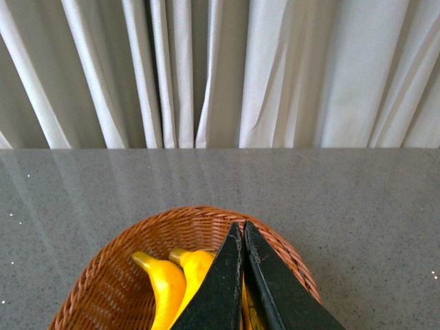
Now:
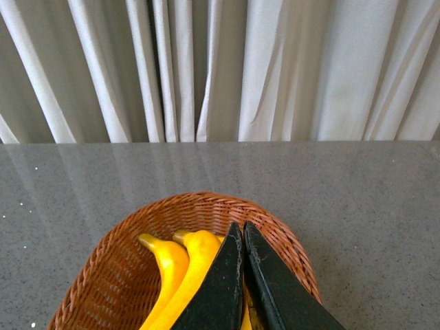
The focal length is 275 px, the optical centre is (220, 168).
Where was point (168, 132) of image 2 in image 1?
[166, 138]
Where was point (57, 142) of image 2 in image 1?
[51, 148]
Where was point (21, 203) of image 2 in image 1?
[11, 214]
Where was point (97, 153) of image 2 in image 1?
[92, 160]
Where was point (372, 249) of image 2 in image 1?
[381, 268]
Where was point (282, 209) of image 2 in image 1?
[285, 222]
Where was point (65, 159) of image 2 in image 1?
[59, 166]
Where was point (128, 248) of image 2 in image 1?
[121, 268]
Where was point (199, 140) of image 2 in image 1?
[198, 146]
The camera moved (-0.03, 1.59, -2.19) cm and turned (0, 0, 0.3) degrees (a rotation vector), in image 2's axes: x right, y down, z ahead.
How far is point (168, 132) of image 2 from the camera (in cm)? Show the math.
Same point in image 1: (166, 138)
Lens distortion: small
With the camera's turn undone = (166, 138) rotated by (0, 0, -0.3) degrees = (166, 138)
Parallax in y = 138 − 132 = 6 px, too small to triangulate
Depth by eye ≈ 61.6 cm
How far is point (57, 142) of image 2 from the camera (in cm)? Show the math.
Same point in image 1: (51, 148)
Lens distortion: small
With the camera's turn undone = (51, 148) rotated by (0, 0, -0.3) degrees = (51, 149)
Parallax in y = 149 − 142 = 7 px, too small to triangulate
Depth by eye ≈ 64.9 cm
